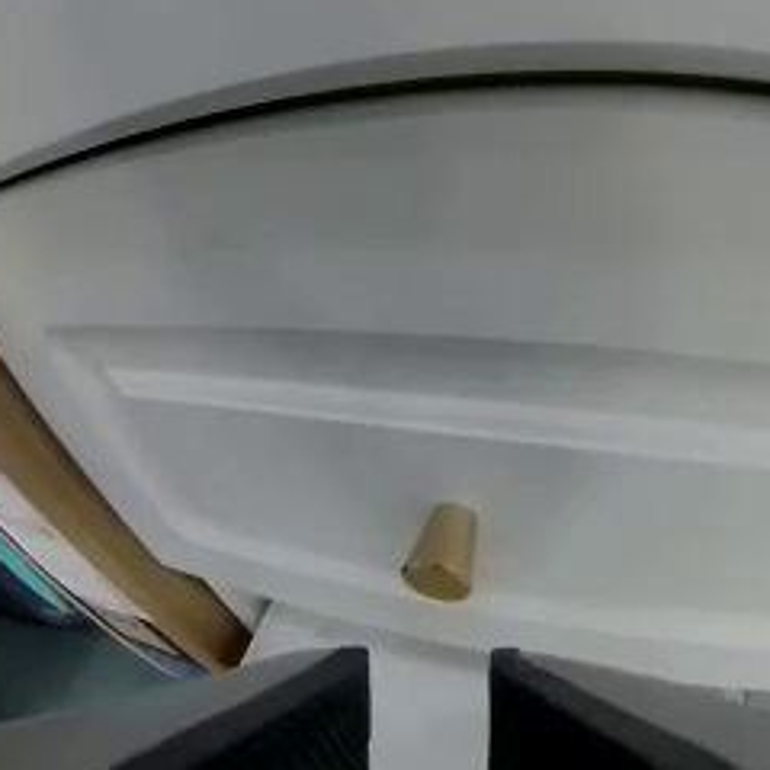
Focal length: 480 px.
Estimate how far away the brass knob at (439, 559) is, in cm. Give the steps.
Physical size ≈ 2.7 cm
Opposite edges: (434, 597), (447, 502)
Apparent size = √((447 - 434)² + (597 - 502)²) = 96 px
Distance = focal length · physical size / apparent size = 480 · 2.7 / 96 = 13.5 cm
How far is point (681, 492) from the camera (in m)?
0.111
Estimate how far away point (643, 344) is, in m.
0.087
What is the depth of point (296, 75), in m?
0.064
